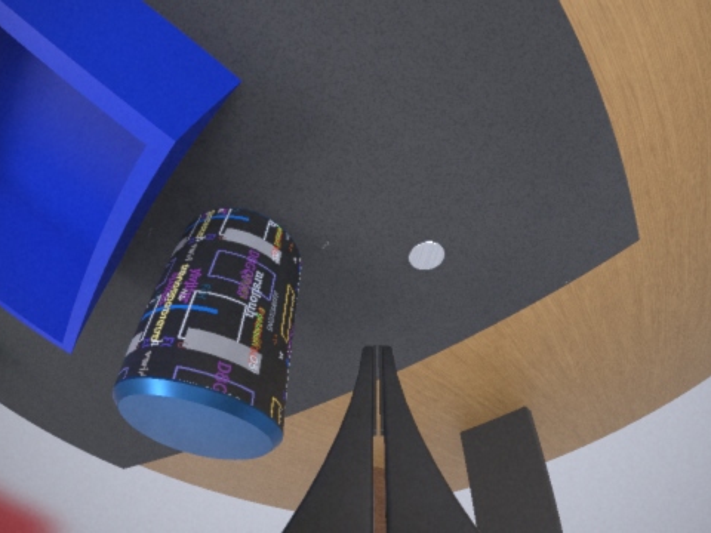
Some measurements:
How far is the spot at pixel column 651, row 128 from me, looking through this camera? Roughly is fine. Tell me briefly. It's roughly 87 cm from the lens.
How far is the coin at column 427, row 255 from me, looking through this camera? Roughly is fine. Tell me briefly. It's roughly 21 cm from the lens.
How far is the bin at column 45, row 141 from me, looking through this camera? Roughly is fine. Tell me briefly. It's roughly 14 cm from the lens.
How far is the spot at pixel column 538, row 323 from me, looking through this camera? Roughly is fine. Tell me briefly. It's roughly 155 cm from the lens.
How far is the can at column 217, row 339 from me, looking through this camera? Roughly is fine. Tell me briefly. It's roughly 12 cm from the lens.
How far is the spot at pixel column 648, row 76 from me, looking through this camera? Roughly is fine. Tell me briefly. It's roughly 76 cm from the lens.
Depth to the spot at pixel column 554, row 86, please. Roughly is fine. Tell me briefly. It's roughly 14 cm from the lens.
